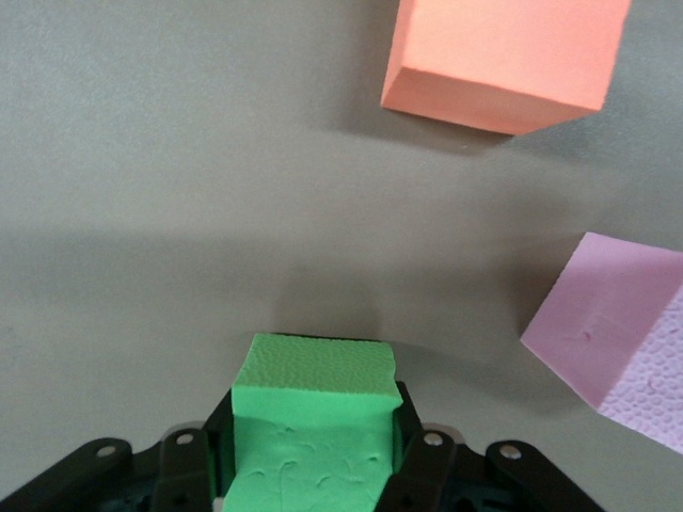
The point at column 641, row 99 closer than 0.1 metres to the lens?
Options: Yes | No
No
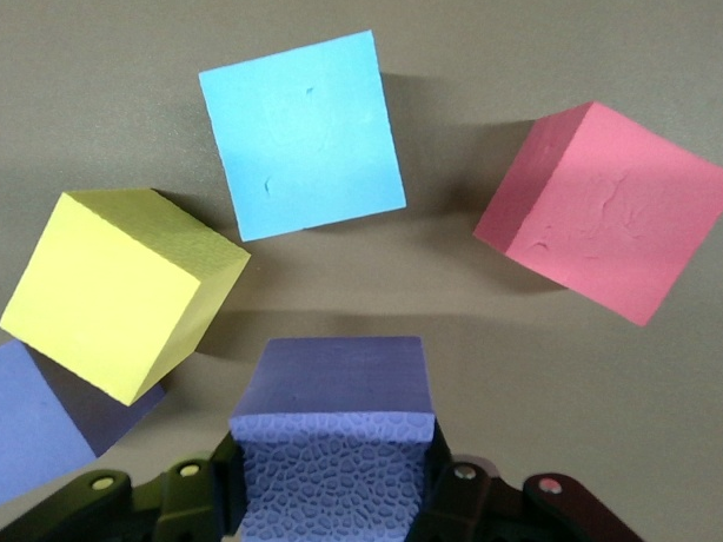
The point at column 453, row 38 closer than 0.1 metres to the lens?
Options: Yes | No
No
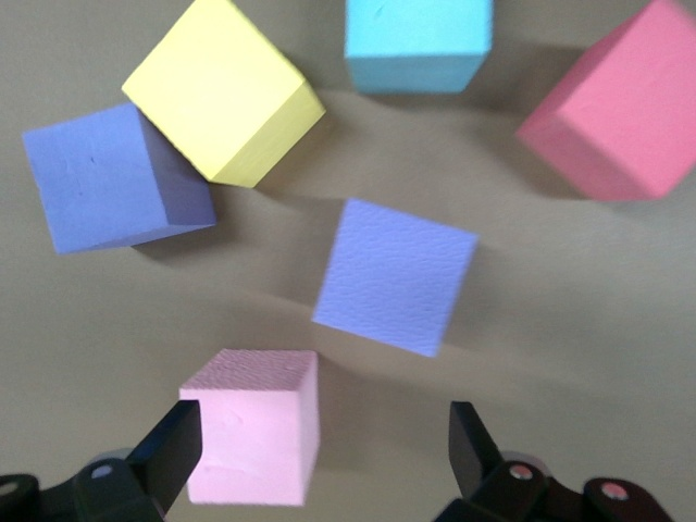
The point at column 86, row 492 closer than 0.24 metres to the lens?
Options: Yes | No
Yes
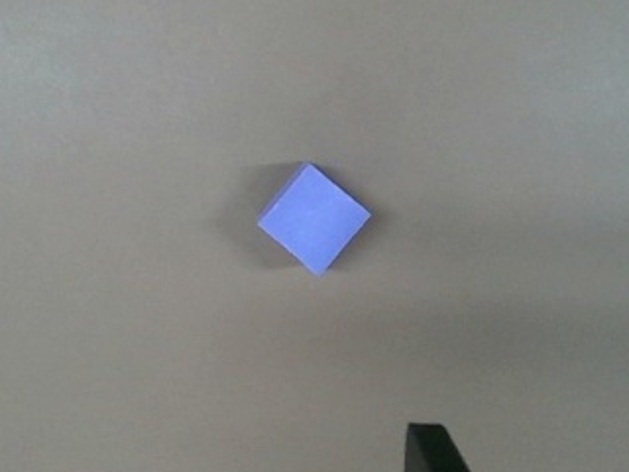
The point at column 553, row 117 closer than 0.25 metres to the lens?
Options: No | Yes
No
